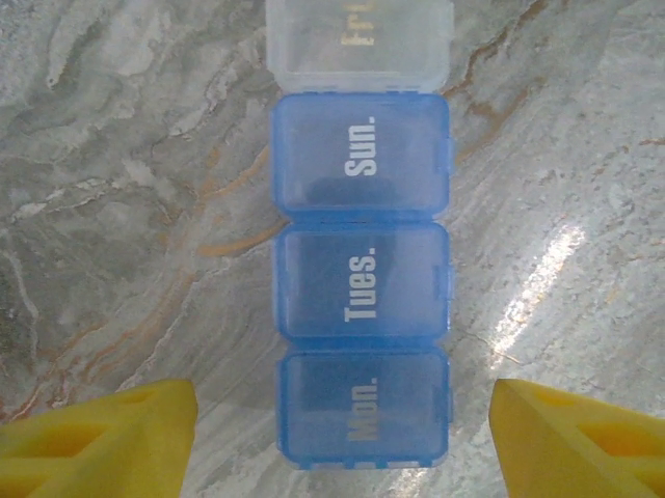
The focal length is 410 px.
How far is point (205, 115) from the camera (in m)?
0.111
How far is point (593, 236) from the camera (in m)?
0.114
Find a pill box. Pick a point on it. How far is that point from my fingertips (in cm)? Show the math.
Where the fingertips would meet: pixel (343, 402), depth ~ 9.3 cm
Pill box: pixel (363, 281), depth ~ 9.3 cm
Ahead = object depth - fingertip depth = 9.3 - 9.3 = 0.0 cm
Right of the fingertips ~ 0.4 cm
Down from the fingertips ~ -2.8 cm
Distance = sqrt(ahead**2 + right**2 + down**2) = sqrt(0.0**2 + 0.4**2 + (-2.8)**2) = 2.8 cm
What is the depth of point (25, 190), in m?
0.111
